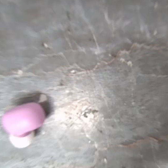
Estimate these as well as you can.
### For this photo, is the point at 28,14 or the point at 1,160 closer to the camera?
The point at 28,14

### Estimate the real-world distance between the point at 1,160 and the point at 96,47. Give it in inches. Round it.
4 inches

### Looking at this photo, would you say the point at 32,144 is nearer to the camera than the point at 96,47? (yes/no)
No

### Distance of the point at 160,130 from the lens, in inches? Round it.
4 inches

